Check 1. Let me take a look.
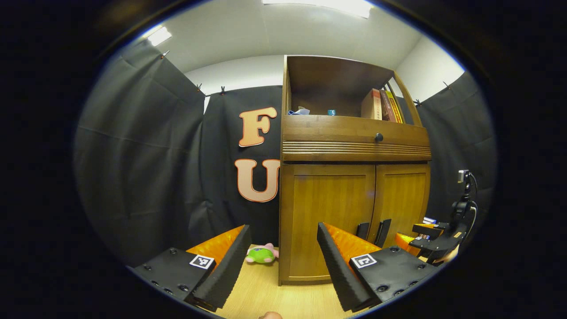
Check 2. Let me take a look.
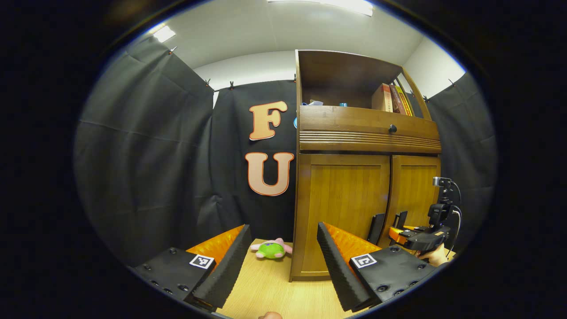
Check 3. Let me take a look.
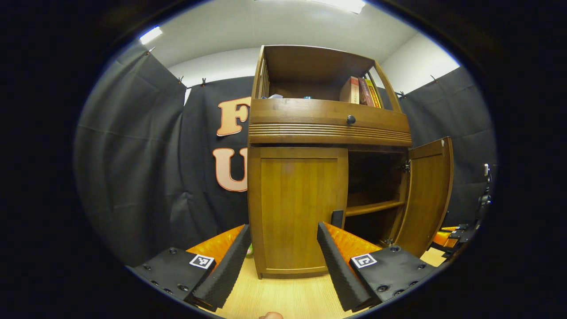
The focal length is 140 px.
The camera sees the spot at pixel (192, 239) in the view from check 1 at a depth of sixty-four centimetres.
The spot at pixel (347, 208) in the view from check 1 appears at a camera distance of thirty-six centimetres.
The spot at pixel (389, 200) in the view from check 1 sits thirty-five centimetres from the camera.
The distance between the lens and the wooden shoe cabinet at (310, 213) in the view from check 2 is thirty-seven centimetres.
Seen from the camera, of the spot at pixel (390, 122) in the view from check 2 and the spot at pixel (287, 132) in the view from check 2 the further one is the spot at pixel (287, 132) in the view from check 2.
